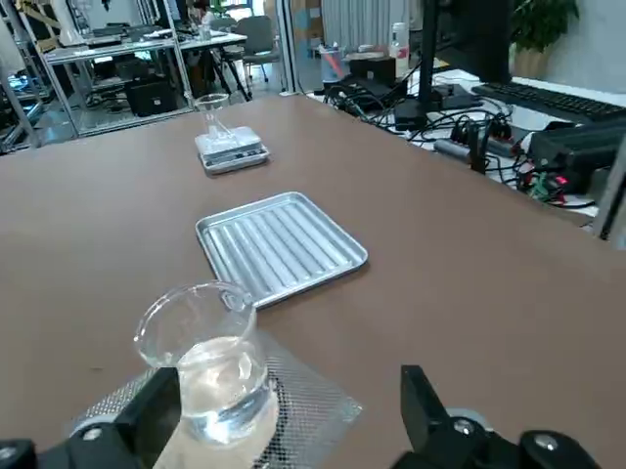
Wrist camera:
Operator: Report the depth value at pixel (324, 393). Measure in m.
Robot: 0.37 m.
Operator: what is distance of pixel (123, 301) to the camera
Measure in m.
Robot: 0.51 m.
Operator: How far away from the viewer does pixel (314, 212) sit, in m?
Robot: 0.64 m.
